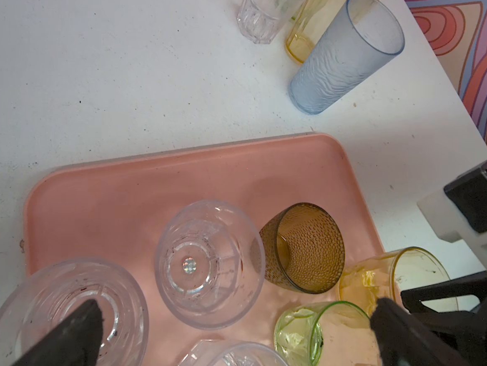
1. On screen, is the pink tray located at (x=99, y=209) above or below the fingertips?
above
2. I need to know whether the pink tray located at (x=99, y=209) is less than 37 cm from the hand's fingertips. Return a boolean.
true
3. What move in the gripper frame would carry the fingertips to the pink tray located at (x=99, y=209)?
left by 13.0 cm, down by 7.6 cm and forward by 16.2 cm
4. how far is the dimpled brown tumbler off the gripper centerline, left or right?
right by 7.4 cm
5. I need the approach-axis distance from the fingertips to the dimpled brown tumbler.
about 17.3 cm
